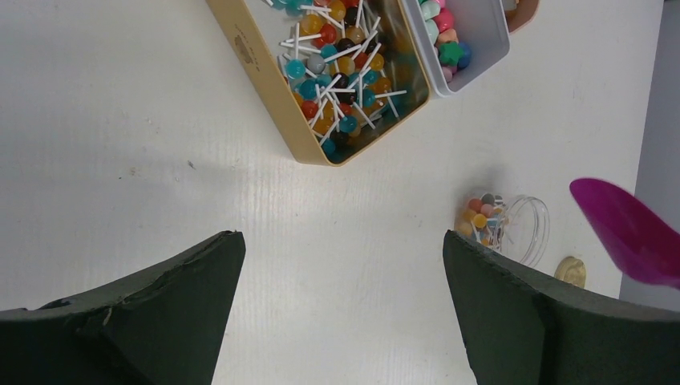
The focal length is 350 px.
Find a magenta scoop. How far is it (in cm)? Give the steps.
Location: (641, 242)
Edge pixels: (609, 254), (649, 208)
Size in pixels = sqrt((649 - 609)**2 + (254 - 208)**2) = 61 px
Physical size ~ 5.3 cm
Distance from the camera = focal length * physical size / size in pixels = 350 * 5.3 / 61 = 30.4 cm
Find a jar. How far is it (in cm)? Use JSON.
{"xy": [503, 220], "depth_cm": 38.6}
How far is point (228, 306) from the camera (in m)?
0.13
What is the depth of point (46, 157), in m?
0.20
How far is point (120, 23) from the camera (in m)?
0.21
